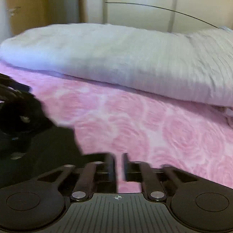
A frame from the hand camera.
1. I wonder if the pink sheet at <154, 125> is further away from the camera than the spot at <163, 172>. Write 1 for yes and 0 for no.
1
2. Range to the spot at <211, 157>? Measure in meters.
Roughly 0.251 meters.
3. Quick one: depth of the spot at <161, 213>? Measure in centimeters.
Depth: 4.1 centimeters.
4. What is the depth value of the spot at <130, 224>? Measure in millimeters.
36 millimeters.
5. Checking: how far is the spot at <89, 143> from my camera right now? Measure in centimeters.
About 28.3 centimeters.
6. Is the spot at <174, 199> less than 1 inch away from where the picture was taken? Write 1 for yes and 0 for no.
0
